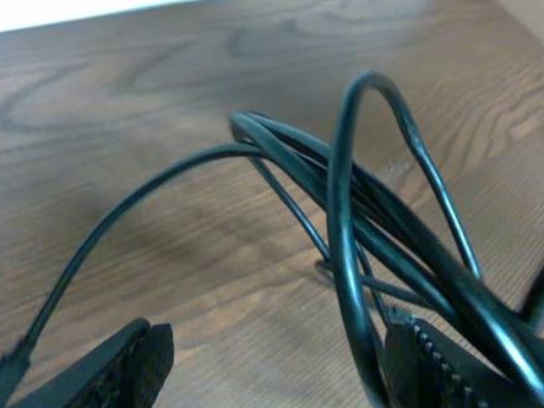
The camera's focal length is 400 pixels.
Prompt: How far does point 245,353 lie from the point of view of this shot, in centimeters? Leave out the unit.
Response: 29.3

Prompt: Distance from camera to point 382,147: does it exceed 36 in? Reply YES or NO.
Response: NO

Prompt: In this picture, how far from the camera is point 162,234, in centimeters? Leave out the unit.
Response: 32.2

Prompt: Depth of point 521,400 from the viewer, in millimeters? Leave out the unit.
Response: 59

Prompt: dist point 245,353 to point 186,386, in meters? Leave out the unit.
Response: 0.046

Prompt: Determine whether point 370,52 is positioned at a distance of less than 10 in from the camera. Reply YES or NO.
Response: NO

